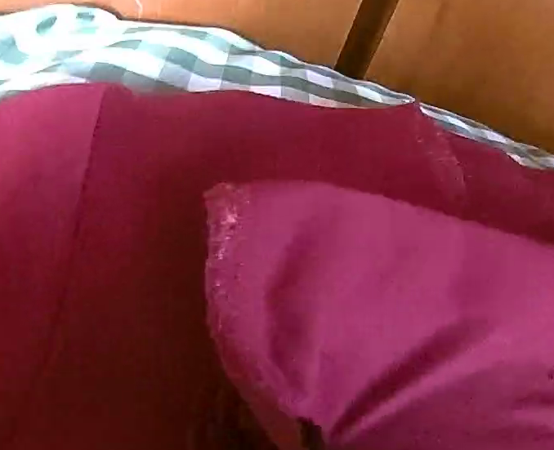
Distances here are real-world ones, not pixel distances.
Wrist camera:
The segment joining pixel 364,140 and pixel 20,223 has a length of 0.126 m.
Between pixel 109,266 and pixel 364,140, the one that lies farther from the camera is pixel 364,140.
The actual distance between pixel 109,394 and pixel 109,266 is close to 0.037 m.
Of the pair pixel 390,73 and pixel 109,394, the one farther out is pixel 390,73.
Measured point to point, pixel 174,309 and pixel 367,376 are 0.053 m apart.
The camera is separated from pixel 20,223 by 0.132 m.
